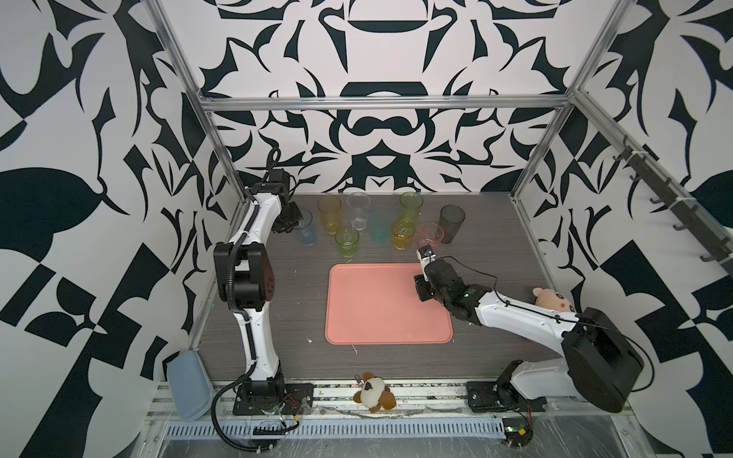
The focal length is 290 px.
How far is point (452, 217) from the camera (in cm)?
98.7
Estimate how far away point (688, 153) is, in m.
0.614
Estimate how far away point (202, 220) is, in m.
0.999
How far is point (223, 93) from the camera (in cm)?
94.2
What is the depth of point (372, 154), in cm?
112.9
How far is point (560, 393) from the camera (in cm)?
53.9
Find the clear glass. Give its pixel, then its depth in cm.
(358, 202), 103.8 cm
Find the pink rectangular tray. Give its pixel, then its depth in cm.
(382, 307), 91.3 cm
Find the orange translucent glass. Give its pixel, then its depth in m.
(330, 205), 1.016 m
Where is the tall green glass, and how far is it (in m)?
(411, 202), 1.043 m
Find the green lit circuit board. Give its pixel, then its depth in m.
(516, 430), 0.719 m
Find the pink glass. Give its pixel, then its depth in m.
(432, 234), 1.050 m
